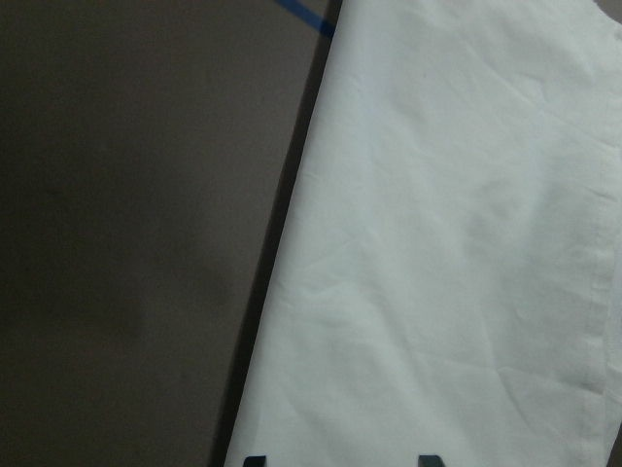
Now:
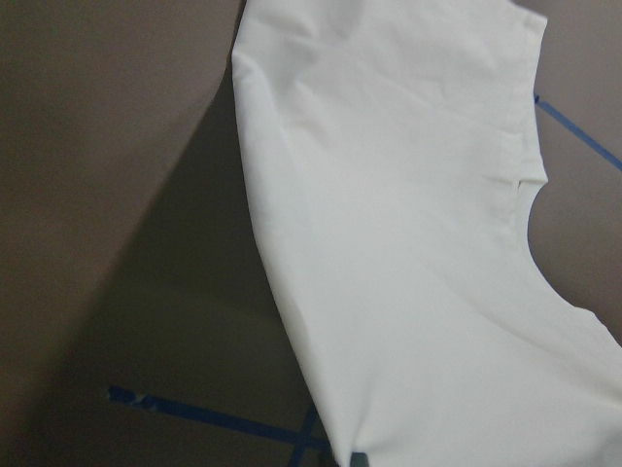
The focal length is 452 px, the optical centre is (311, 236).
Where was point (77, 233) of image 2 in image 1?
out of view
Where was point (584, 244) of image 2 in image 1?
out of view
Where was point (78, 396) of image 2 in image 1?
out of view
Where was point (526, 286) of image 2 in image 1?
out of view
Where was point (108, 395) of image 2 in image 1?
out of view
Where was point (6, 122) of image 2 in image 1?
out of view
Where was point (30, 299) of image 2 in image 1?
out of view
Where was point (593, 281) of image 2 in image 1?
out of view
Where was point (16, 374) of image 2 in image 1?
out of view
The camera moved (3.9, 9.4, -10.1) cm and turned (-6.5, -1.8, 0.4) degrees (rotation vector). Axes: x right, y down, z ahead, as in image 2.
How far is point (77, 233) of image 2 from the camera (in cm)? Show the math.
Same point in image 1: out of view, so can't triangulate
Depth ~ 29.9 cm
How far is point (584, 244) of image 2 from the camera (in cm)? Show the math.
Same point in image 1: out of view, so can't triangulate
Depth ~ 51.6 cm
